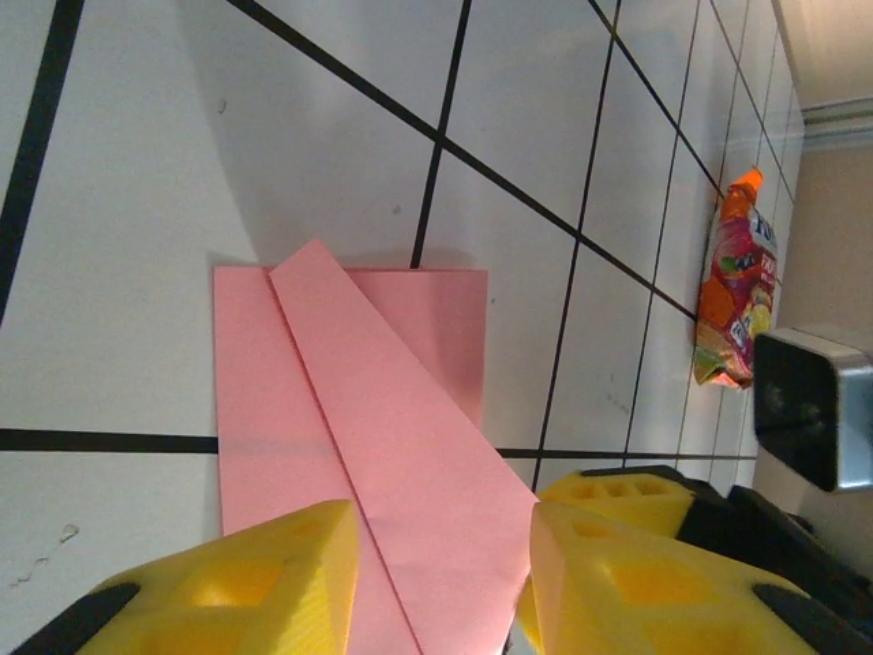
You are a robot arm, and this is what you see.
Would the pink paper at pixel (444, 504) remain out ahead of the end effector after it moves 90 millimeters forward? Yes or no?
No.
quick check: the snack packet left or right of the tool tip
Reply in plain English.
Aligning the TCP with the snack packet requires a shift to the right.
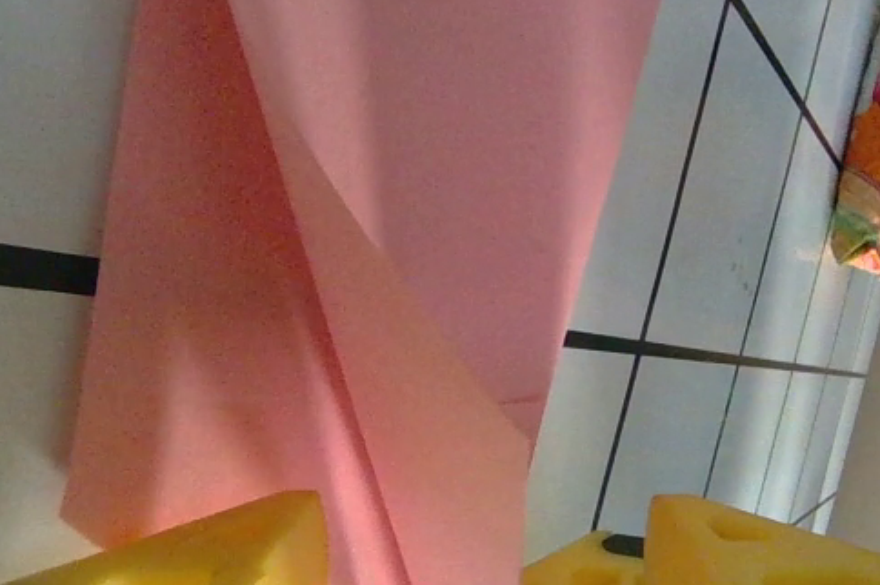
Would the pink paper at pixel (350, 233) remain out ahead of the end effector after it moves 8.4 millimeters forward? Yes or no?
Yes.
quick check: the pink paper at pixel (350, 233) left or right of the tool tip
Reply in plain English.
Aligning the TCP with the pink paper at pixel (350, 233) requires a shift to the left.
